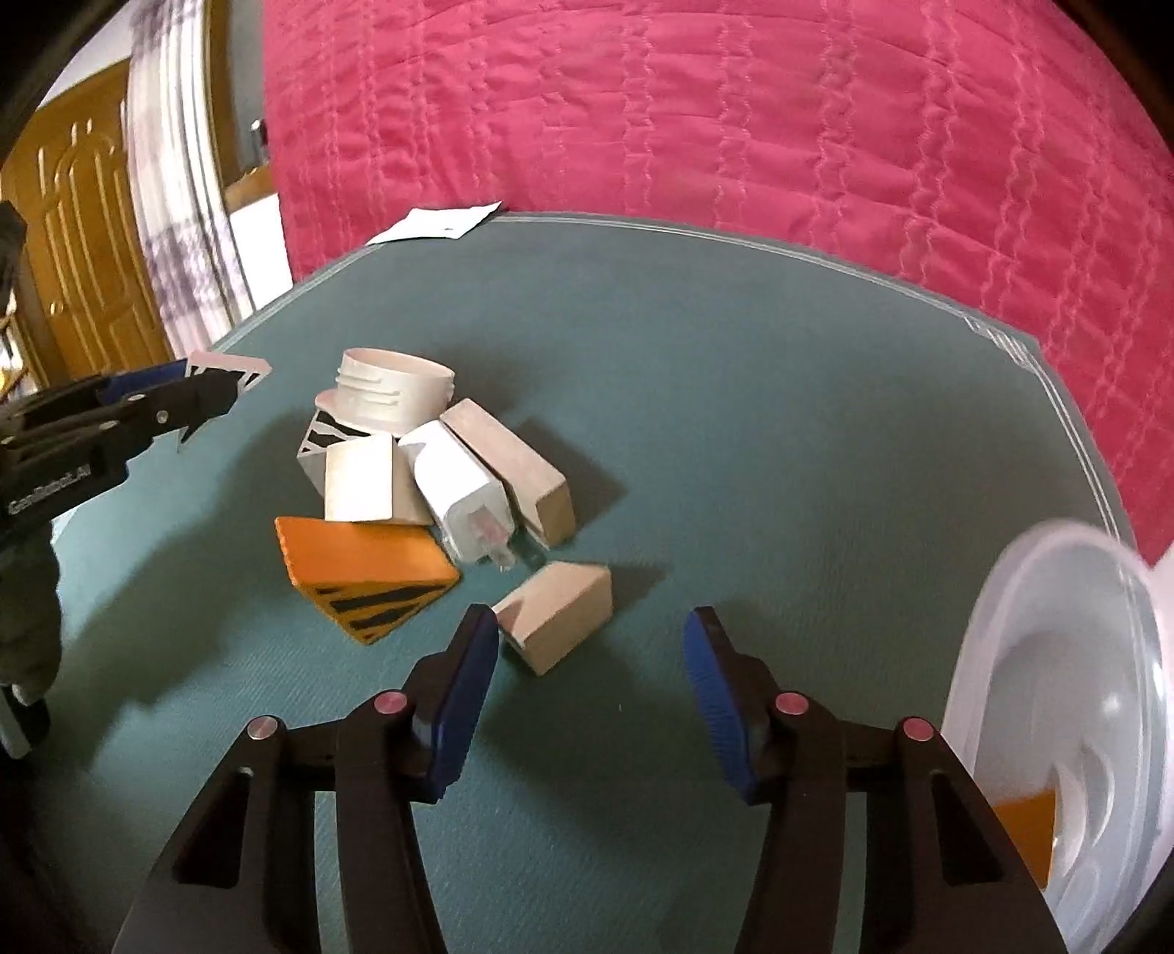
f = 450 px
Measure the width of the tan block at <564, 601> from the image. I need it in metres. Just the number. 0.032
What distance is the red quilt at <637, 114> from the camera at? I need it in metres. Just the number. 0.341
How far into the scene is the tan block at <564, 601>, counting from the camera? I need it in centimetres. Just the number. 11.5
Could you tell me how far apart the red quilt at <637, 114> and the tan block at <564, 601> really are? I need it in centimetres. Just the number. 48.1
